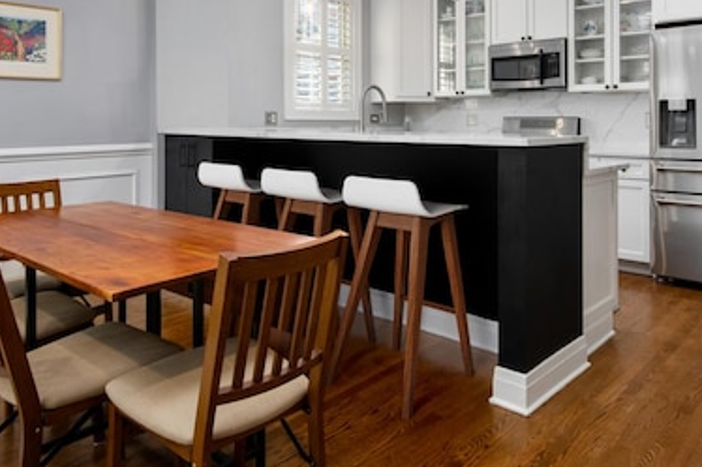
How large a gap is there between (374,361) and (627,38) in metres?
3.29

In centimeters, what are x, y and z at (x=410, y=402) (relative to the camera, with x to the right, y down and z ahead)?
(23, 64, 251)

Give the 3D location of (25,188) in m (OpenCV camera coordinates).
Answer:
(-1.49, -0.22, 3.07)

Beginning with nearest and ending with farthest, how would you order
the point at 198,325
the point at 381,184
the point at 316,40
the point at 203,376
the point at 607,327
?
the point at 203,376 < the point at 198,325 < the point at 381,184 < the point at 607,327 < the point at 316,40

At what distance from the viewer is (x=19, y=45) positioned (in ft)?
12.4

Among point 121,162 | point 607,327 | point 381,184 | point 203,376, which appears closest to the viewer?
point 203,376

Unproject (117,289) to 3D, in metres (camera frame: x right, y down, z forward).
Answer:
(-0.55, 0.13, 1.58)

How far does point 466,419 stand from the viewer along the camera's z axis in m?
2.48

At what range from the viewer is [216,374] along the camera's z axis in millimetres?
1431

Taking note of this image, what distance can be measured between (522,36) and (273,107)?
216 centimetres

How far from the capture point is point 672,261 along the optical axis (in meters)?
4.26

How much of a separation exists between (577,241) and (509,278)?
0.51 metres

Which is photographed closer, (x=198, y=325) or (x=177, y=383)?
(x=177, y=383)

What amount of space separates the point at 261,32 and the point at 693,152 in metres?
3.31

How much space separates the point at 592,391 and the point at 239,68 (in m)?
3.52

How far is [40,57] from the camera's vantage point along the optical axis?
387cm

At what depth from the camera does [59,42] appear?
155 inches

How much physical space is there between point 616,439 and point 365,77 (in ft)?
14.3

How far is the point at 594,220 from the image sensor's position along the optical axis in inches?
119

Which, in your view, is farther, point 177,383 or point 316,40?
point 316,40

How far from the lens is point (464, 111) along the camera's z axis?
5999 millimetres

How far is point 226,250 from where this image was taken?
2041mm

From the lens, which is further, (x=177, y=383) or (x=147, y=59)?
(x=147, y=59)
